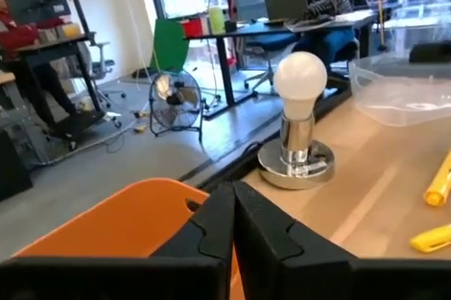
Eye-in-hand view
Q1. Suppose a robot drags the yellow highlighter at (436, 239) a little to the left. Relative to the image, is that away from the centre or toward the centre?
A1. toward the centre

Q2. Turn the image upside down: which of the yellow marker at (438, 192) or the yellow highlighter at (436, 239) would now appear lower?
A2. the yellow marker

